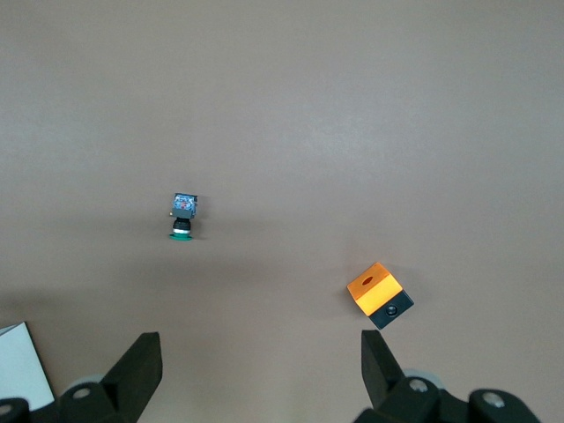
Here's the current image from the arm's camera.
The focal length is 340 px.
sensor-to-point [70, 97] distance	56.9 centimeters
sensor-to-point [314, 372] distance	63.5 centimeters
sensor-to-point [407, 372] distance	63.4 centimeters
